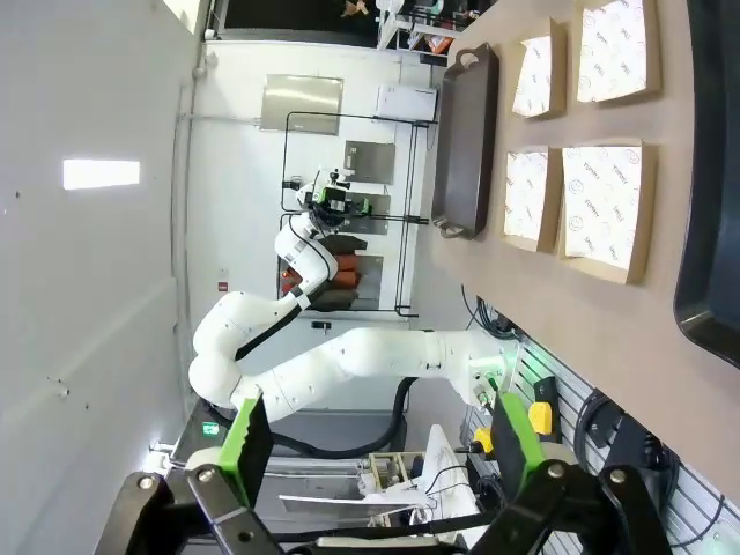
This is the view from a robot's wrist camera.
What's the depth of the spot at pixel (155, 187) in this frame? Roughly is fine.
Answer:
11 feet.
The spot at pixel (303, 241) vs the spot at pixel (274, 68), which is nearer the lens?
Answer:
The spot at pixel (303, 241) is nearer the lens.
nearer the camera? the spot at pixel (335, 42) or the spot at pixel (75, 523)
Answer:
The spot at pixel (75, 523) is the nearer one.
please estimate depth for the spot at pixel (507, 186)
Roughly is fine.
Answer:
About 2 feet.
